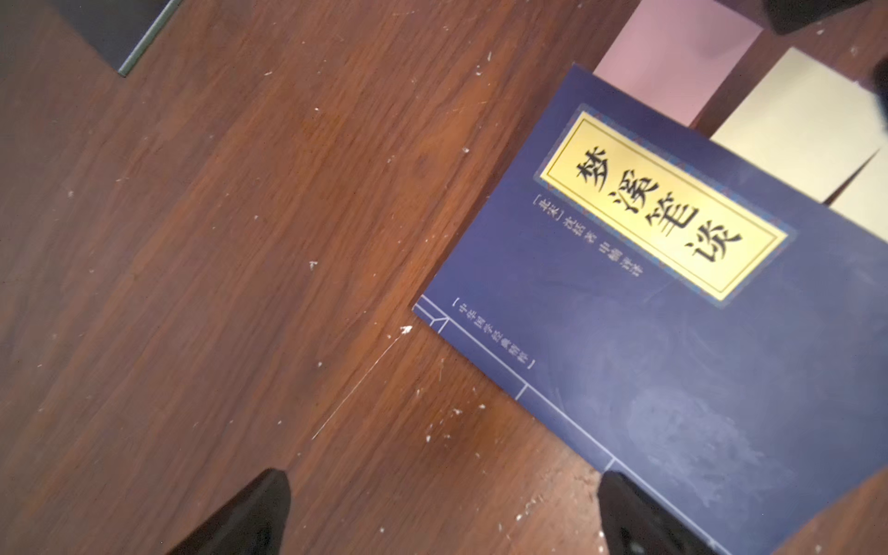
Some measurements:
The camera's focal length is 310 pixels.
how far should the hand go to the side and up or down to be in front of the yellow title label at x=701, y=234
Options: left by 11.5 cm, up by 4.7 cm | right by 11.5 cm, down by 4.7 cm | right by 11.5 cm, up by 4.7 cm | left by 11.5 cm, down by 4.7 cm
right by 11.5 cm, up by 4.7 cm
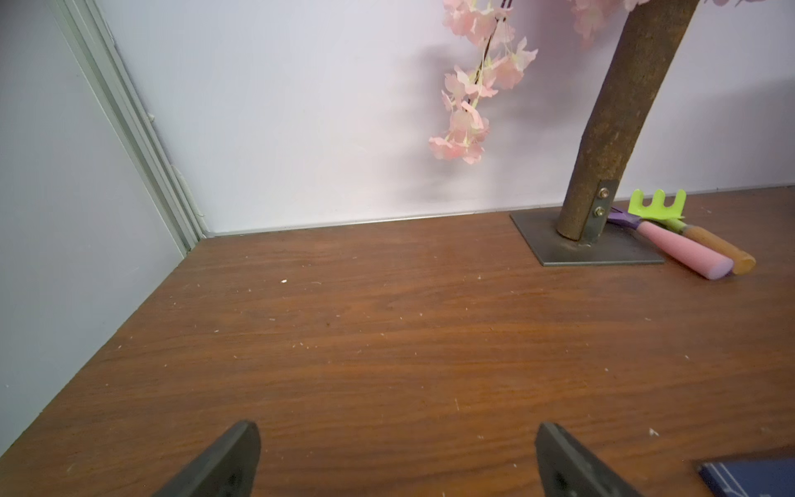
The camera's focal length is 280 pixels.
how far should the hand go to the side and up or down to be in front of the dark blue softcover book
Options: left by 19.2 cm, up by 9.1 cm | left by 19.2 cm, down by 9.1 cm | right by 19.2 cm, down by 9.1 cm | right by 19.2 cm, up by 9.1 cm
right by 19.2 cm, down by 9.1 cm
